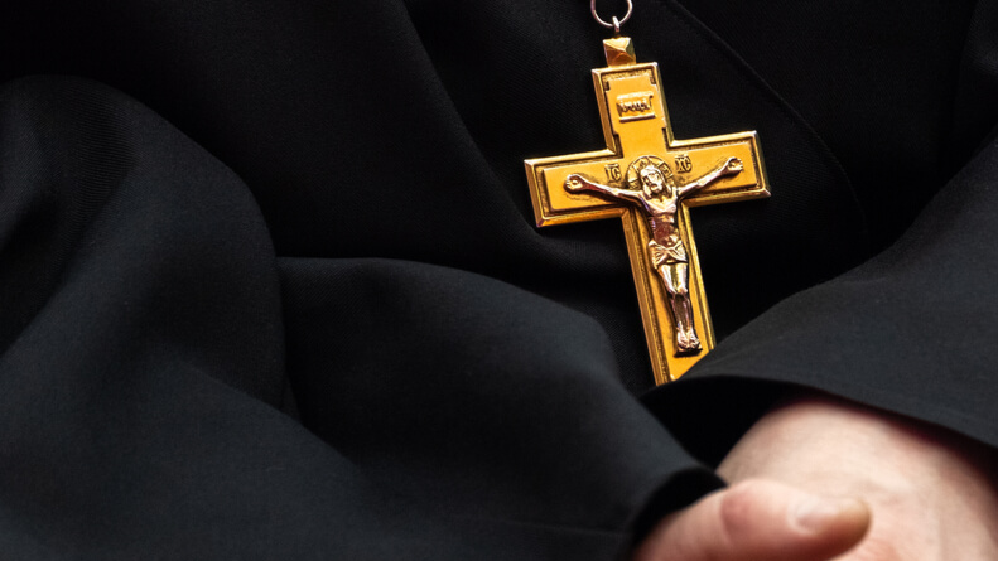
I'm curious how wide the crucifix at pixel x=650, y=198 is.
73 mm

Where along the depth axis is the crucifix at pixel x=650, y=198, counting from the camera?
689 mm

